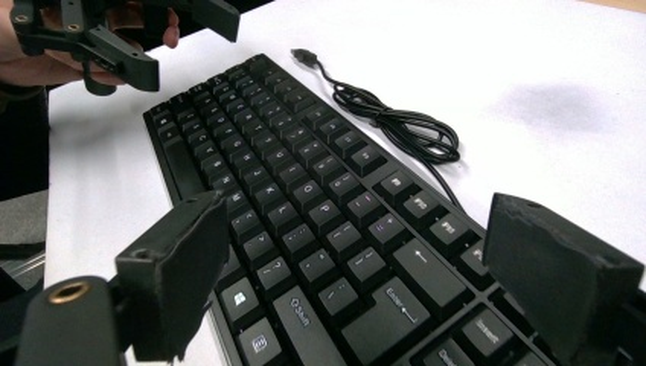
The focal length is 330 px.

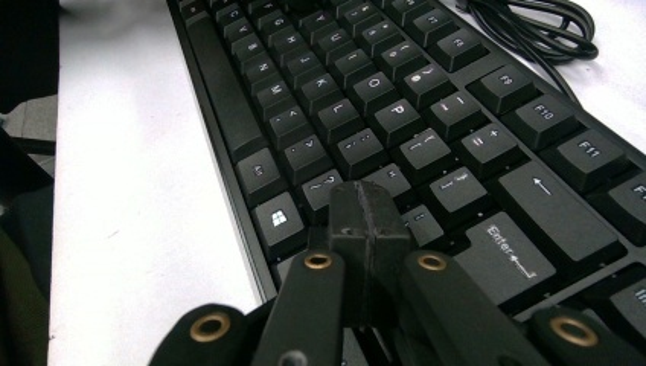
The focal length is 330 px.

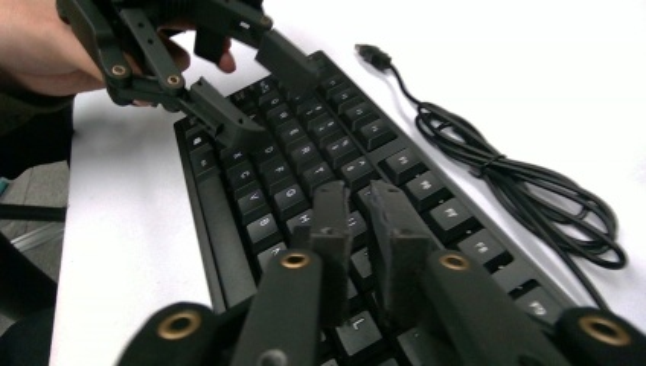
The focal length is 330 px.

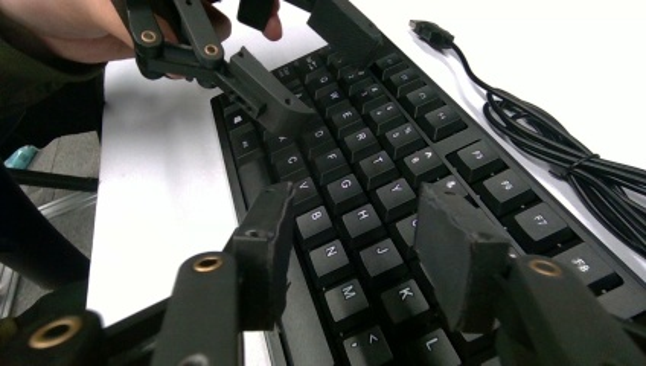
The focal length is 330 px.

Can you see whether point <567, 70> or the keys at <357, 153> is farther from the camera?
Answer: Point <567, 70>
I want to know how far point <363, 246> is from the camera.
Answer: 14.2 cm
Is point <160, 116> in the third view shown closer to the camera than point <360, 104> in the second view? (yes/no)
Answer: No
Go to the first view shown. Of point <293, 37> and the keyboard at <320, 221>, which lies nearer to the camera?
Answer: The keyboard at <320, 221>
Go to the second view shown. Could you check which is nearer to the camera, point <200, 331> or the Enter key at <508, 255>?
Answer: Point <200, 331>
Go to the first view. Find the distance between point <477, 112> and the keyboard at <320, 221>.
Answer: 14.9 cm
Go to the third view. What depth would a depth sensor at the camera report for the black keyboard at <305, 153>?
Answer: 19.3 cm
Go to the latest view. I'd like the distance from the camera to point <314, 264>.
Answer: 13.9 cm
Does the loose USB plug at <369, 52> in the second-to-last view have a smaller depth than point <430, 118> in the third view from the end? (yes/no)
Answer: No
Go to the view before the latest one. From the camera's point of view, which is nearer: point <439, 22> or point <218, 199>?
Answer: Point <218, 199>
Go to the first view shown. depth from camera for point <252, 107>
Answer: 26.9 cm
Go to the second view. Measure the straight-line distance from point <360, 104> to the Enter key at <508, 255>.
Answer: 7.9 cm
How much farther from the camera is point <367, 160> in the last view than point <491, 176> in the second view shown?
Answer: 5.2 cm
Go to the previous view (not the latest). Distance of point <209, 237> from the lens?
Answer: 17.8 cm
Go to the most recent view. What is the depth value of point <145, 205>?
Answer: 20.6 cm
